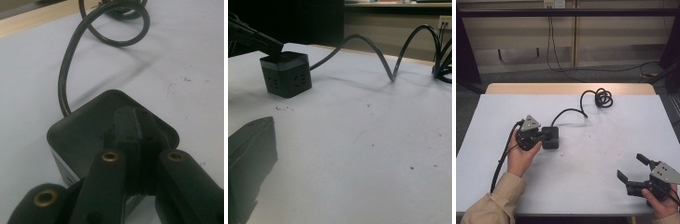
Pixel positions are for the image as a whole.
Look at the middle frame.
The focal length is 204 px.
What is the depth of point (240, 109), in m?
0.29
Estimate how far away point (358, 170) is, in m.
0.18
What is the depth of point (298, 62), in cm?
30.7
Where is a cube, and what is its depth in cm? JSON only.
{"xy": [287, 74], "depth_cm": 29.7}
